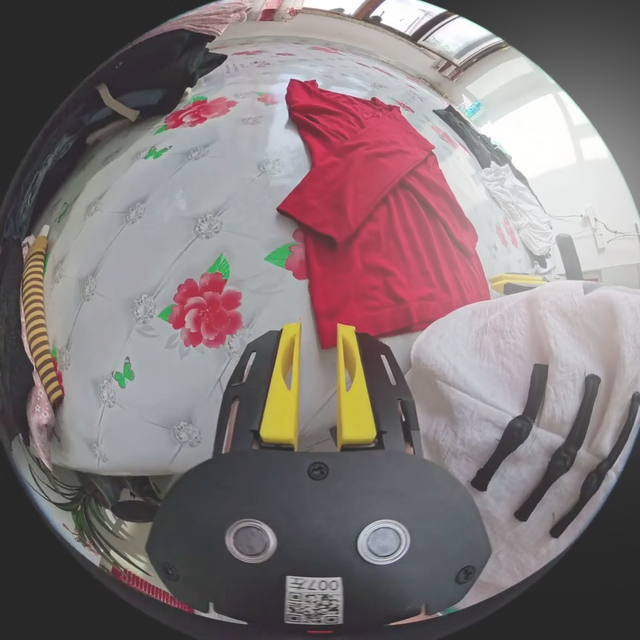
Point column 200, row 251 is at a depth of 212 millimeters.
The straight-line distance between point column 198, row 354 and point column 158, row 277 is 125 millimeters.
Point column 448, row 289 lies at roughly 309 millimeters from the camera.
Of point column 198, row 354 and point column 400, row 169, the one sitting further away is point column 400, row 169.
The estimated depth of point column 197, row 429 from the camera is 191 millimeters.
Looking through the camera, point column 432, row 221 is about 321 millimeters away.
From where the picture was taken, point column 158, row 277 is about 193 millimeters away.
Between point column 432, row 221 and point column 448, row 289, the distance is 151 millimeters.
